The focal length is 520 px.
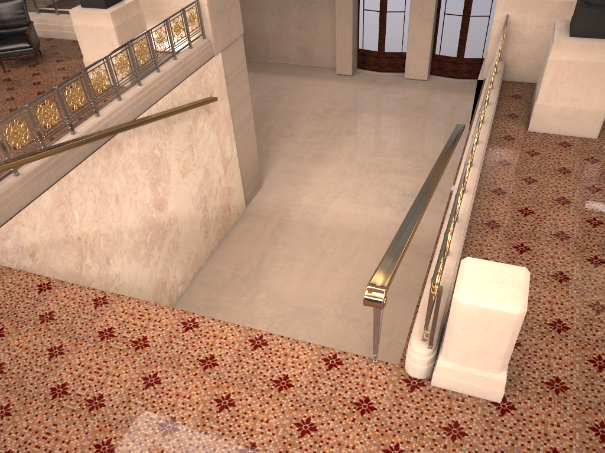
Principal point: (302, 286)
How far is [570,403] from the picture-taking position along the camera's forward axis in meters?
3.27

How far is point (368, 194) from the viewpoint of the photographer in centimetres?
1028

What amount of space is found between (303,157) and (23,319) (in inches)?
327

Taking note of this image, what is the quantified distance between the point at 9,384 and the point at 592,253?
4571 millimetres

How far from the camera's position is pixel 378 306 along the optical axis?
2995mm

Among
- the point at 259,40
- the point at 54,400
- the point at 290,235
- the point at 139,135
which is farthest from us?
the point at 259,40

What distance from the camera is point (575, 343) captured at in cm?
361

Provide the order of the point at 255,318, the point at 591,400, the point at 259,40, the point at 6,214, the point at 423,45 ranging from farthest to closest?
the point at 259,40, the point at 423,45, the point at 255,318, the point at 6,214, the point at 591,400

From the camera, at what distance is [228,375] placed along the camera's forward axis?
3582 millimetres

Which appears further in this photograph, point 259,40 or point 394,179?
point 259,40

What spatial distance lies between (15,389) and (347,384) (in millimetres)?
2291

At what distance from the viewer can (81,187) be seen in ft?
19.4

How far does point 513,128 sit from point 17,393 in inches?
216

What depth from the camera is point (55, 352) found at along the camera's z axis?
12.5 ft

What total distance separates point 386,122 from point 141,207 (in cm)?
736

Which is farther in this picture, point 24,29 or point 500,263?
point 24,29

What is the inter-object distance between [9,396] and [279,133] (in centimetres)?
991

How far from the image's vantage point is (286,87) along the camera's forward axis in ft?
46.5

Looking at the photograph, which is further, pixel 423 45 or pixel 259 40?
pixel 259 40

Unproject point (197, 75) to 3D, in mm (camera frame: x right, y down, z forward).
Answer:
(-1543, -3083, 7615)

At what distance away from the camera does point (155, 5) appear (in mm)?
7784

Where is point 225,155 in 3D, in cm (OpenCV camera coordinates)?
(-132, -225, 892)

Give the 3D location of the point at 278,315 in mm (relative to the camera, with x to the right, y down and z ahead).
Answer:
(-370, 451, 8057)
